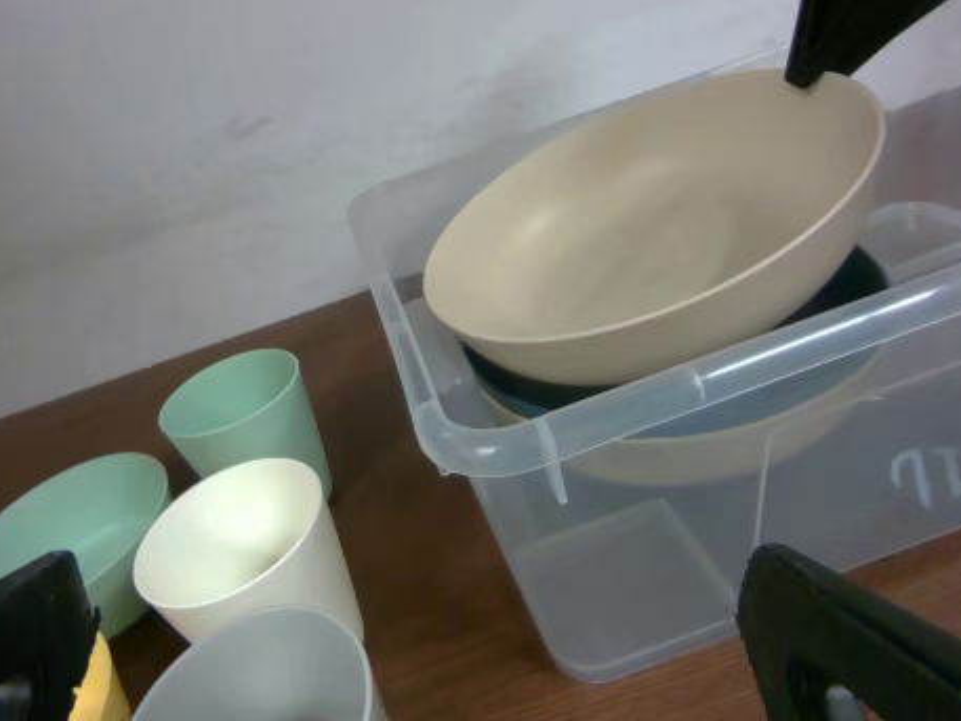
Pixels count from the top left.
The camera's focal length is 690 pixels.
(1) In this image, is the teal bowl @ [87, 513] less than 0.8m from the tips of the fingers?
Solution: yes
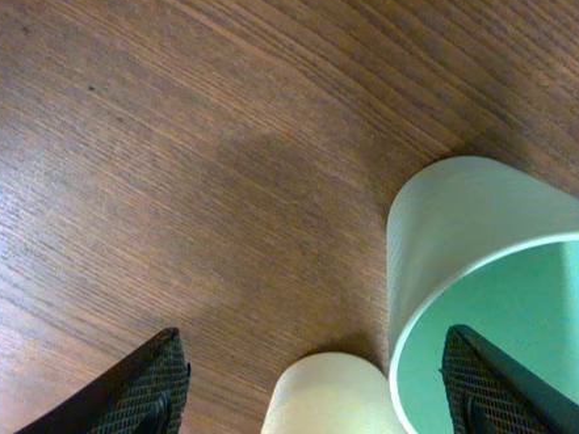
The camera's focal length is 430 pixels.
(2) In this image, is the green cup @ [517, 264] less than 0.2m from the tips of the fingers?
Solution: yes
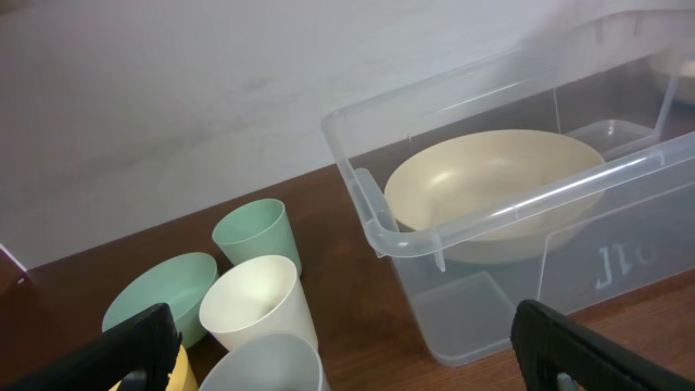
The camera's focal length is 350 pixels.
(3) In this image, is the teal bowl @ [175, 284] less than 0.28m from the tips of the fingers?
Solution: no
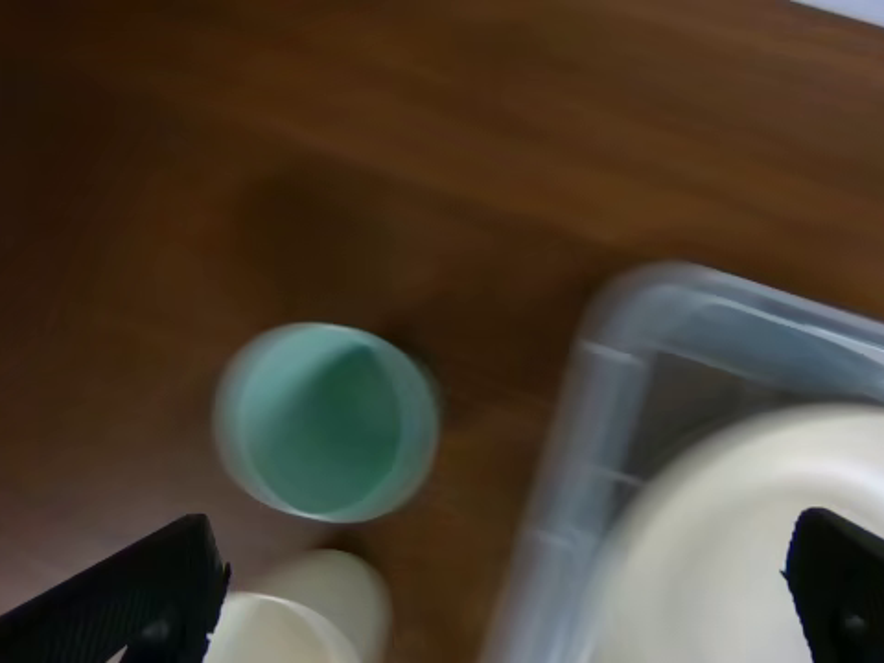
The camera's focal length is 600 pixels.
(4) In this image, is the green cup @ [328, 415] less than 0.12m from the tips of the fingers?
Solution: no
